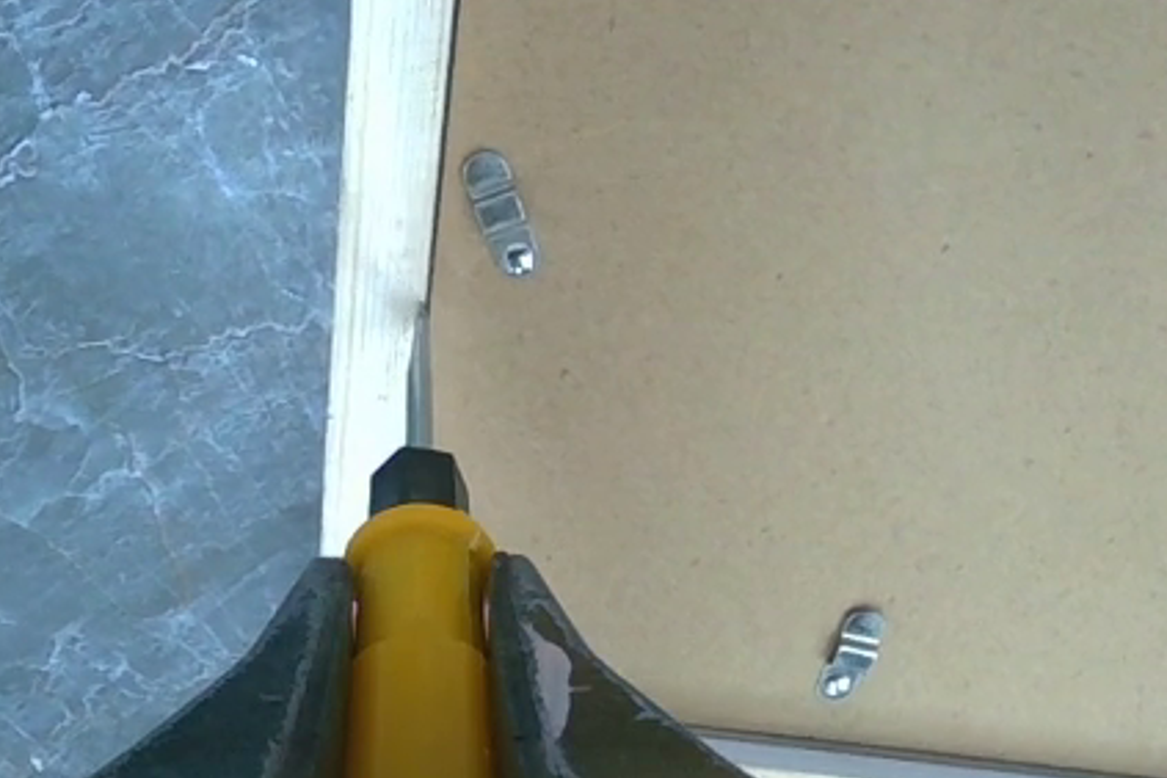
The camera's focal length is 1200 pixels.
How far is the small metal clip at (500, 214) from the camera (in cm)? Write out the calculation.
Physical size ~ 2.3 cm
Endpoints: (478, 150), (522, 278)
Size in pixels = sqrt((522 - 478)**2 + (278 - 150)**2) = 135 px
Distance = focal length * physical size / size in pixels = 1200 * 2.3 / 135 = 20.4 cm
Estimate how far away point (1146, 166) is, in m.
0.194
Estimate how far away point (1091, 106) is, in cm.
19.1
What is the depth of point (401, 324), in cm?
20.6
